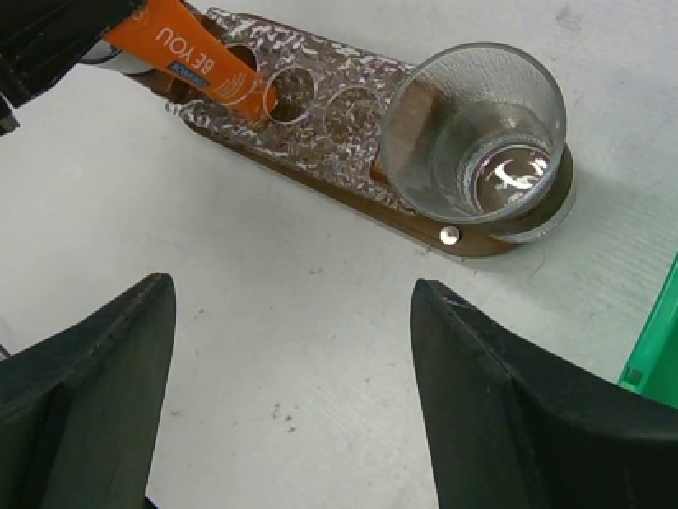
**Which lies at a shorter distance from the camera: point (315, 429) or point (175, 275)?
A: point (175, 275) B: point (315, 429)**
B

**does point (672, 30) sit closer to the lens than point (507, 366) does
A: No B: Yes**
A

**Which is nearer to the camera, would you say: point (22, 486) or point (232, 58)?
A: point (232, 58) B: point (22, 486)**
B

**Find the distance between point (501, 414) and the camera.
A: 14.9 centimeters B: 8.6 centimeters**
B

